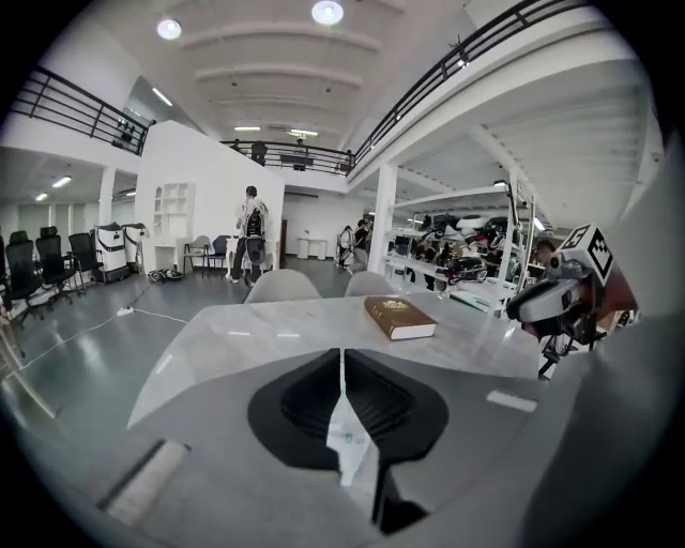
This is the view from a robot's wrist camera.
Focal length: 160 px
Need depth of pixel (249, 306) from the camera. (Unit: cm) ~53.0 centimetres.
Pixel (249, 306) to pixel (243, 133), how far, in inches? ~280.1 inches.
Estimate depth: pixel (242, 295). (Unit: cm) ~233.5 centimetres.
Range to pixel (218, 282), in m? ~2.718 metres.
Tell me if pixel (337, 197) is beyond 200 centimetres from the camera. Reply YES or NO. YES.
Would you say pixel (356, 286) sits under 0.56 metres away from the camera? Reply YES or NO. NO.
